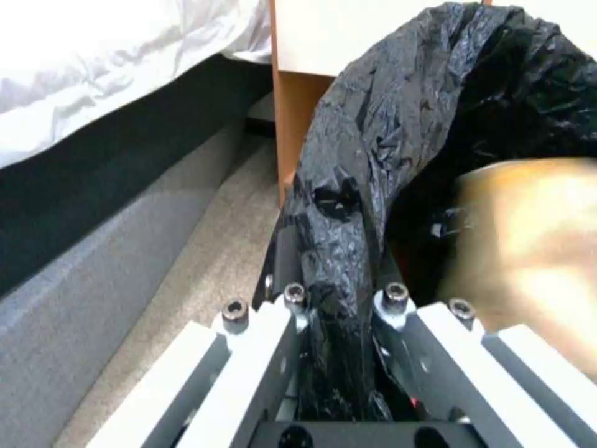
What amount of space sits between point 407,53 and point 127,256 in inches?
20.37

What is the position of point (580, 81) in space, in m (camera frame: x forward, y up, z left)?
(0.156, 0.055, -0.147)

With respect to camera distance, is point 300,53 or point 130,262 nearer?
point 130,262

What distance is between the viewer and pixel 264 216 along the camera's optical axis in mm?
817

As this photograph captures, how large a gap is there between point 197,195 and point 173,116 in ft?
0.811

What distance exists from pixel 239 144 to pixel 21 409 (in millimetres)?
798

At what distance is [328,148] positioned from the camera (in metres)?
0.118

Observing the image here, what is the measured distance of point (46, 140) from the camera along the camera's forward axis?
334 mm

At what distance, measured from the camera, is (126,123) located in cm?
45.1

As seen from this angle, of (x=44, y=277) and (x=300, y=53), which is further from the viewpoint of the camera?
(x=300, y=53)

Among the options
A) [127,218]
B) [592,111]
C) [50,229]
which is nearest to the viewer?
[592,111]

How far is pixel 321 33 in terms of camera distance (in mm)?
591

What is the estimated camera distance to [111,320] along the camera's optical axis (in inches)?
19.51

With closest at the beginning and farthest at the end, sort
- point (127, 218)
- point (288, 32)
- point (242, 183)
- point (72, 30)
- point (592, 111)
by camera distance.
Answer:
point (592, 111)
point (72, 30)
point (127, 218)
point (288, 32)
point (242, 183)

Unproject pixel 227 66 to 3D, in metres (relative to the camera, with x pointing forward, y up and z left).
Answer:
(0.651, 0.252, 0.150)

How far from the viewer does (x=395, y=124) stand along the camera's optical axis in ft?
0.403

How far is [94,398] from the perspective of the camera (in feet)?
1.572

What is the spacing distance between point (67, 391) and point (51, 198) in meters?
0.211

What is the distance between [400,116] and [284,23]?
1.854 feet

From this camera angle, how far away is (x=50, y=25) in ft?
1.024

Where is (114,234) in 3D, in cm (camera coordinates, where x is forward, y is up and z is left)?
(47.4, -1.3, 28.6)

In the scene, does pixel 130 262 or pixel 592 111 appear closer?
pixel 592 111

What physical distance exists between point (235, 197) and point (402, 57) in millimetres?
789
